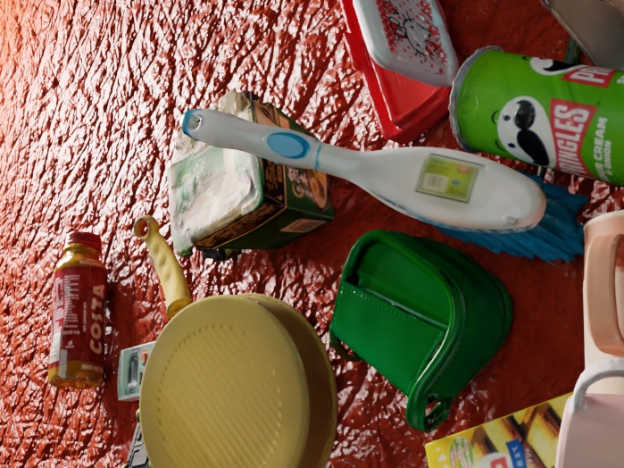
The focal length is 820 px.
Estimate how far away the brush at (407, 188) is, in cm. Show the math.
Opposite edges: (189, 110), (582, 252)
True size across the view: about 29.7 cm
Size in the image = sqrt((582 - 189)^2 + (252 - 110)^2) = 418 px
Distance = focal length * true size / size in the image = 820 * 29.7 / 418 = 58.3 cm
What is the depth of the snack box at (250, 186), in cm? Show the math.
Opposite edges: (228, 92), (227, 257)
True size across the view: about 14.2 cm
Size in the image = sqrt((228 - 227)^2 + (257 - 92)^2) = 165 px
Distance = focal length * true size / size in the image = 820 * 14.2 / 165 = 70.6 cm
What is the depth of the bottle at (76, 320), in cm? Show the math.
Opposite edges: (80, 232), (75, 388)
True size across the view: about 17.6 cm
Size in the image = sqrt((80 - 75)^2 + (388 - 232)^2) = 156 px
Distance = focal length * true size / size in the image = 820 * 17.6 / 156 = 92.5 cm
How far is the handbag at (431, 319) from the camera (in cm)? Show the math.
Opposite edges: (350, 251), (490, 360)
True size across the view: about 13.1 cm
Size in the image = sqrt((490 - 350)^2 + (360 - 251)^2) = 177 px
Distance = focal length * true size / size in the image = 820 * 13.1 / 177 = 60.7 cm
